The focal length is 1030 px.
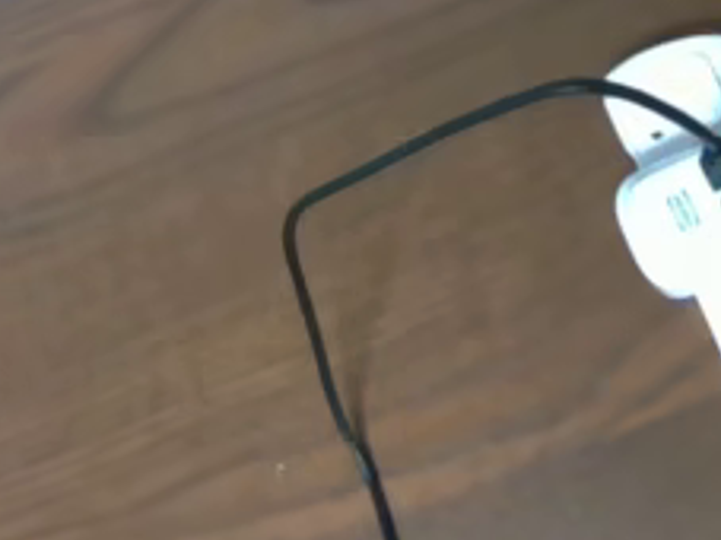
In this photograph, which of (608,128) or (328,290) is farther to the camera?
(328,290)

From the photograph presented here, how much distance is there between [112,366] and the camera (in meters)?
0.523

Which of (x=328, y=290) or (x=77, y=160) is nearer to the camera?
(x=328, y=290)

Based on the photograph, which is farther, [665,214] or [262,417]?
[262,417]

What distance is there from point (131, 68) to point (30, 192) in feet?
0.261

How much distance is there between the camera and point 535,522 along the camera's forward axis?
0.429 metres

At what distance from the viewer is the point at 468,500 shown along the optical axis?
44.3 centimetres

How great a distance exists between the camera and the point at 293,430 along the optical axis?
481 millimetres

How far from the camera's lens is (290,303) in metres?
0.495

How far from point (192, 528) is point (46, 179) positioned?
0.193 m

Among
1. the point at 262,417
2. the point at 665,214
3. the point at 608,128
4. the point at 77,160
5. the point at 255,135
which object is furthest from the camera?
the point at 77,160

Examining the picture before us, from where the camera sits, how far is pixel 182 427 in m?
0.503

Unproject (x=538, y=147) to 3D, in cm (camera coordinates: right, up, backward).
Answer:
(8.1, 5.5, -46.4)

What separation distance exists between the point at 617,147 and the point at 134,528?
0.279m

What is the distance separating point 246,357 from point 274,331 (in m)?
0.018

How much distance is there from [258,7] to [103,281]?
0.502ft

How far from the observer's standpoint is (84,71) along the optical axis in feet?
1.860

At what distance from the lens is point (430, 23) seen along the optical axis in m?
0.498

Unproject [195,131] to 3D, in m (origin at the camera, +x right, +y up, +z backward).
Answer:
(-0.076, 0.067, -0.534)

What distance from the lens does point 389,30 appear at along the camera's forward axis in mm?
506

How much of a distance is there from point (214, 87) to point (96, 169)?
0.235ft

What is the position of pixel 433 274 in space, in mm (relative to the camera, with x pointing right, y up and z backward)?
(34, -2, -471)

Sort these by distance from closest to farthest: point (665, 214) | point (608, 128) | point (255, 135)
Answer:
point (665, 214) → point (608, 128) → point (255, 135)
